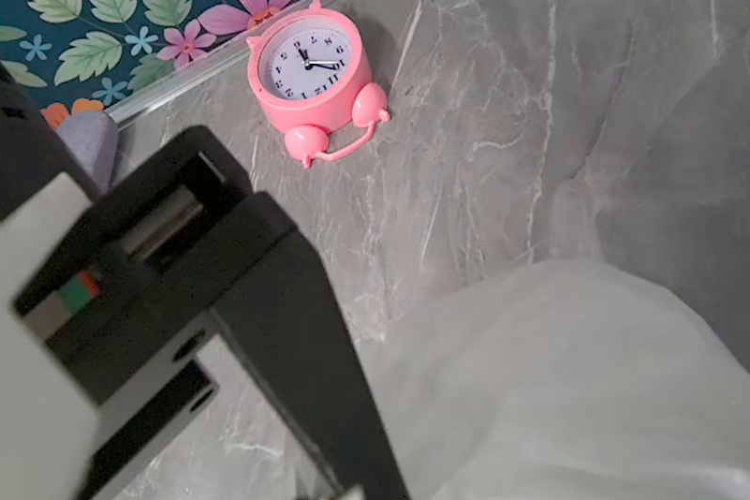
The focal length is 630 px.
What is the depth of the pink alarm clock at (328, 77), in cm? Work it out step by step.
True size ~ 9.5 cm
Edges: (264, 110), (366, 59)
Size in pixels = sqrt((366 - 264)**2 + (110 - 59)**2) = 114 px
Depth = focal length * true size / size in pixels = 630 * 9.5 / 114 = 52.5 cm
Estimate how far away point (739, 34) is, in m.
0.497
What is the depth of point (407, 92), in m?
0.559
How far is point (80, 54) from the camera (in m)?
0.643
